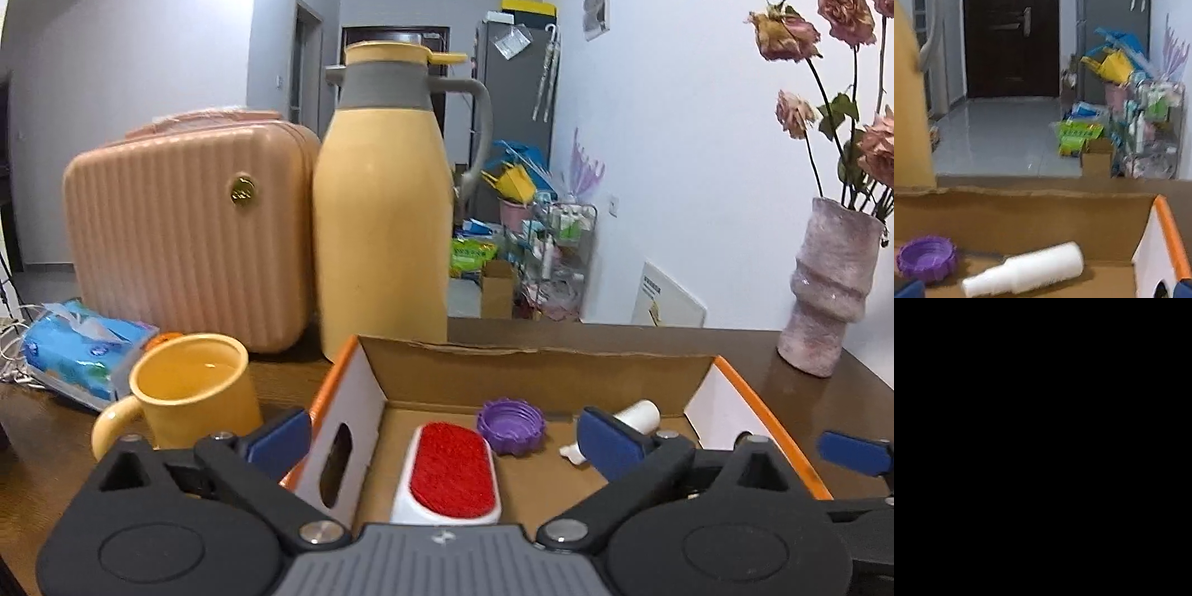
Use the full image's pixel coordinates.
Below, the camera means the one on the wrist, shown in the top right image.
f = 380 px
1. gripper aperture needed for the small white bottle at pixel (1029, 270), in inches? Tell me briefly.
1.2 in wide.
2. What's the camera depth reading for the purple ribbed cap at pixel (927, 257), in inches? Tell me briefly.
Around 12.3 in.
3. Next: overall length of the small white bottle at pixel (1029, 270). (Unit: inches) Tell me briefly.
Estimated 3.9 in.
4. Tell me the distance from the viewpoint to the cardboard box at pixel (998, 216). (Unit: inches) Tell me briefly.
Approximately 12.9 in.
